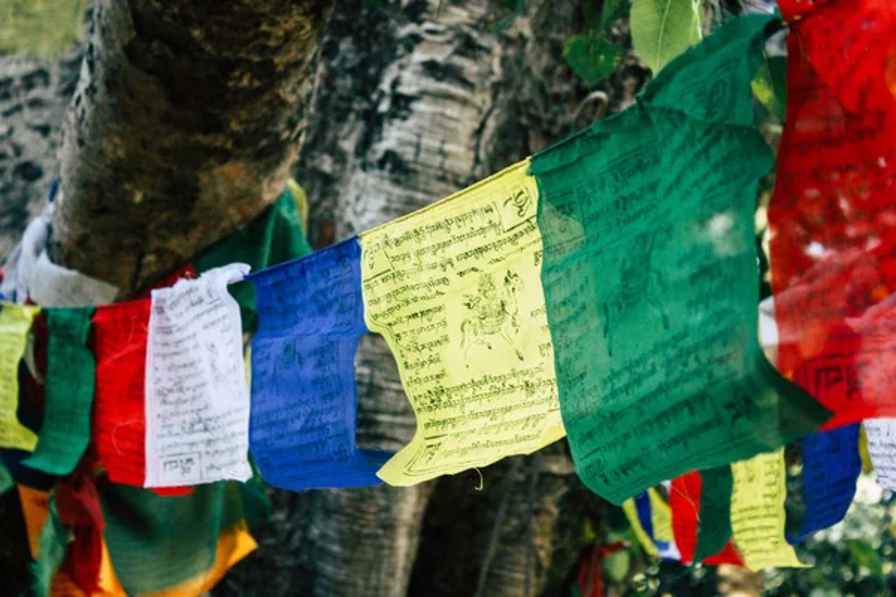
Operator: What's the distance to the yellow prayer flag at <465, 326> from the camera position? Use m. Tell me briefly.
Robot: 1.31 metres.
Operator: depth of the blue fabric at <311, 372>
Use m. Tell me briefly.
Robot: About 1.49 metres from the camera.
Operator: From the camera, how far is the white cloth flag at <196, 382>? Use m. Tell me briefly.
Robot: Depth: 1.63 metres.
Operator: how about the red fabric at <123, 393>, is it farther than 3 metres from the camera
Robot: no
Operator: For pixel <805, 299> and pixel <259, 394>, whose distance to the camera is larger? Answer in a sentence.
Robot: That would be pixel <259, 394>.
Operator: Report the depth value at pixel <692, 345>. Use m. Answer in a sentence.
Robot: It's 1.09 metres away.
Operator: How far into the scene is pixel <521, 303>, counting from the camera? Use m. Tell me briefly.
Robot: Depth: 1.27 metres.
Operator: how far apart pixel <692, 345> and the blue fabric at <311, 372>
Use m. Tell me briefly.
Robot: Best guess: 0.50 metres.
